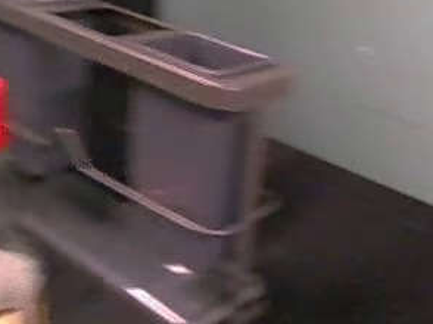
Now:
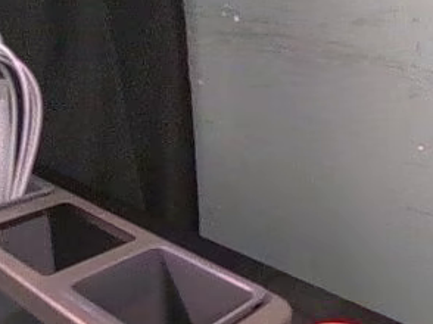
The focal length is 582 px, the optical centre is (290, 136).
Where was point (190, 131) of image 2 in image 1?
hidden
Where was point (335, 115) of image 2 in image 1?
[292, 15]
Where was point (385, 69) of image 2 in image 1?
out of view
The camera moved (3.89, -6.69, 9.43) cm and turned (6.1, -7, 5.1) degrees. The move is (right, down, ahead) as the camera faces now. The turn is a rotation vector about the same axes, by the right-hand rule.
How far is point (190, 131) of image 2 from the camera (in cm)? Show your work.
Same point in image 1: hidden, so can't triangulate
Depth by eye ≈ 100.1 cm
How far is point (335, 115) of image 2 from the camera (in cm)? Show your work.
Same point in image 1: (292, 15)
Lens distortion: small
With the camera's turn undone = (292, 15) rotated by (-6.1, 7, -5.1) degrees = (355, 75)
Disparity in y = 75 - 115 = -40 px
Pixels from centre = 75 - 136 = -61 px
Depth = (focal length · move down - pixels from centre · move ahead) / disparity = (582 · (-6.69) - (-61) · 9.43) / (-40) = (-3893.58 - (-575.23)) / (-40) = -3318.35 / (-40) = 83.0 cm
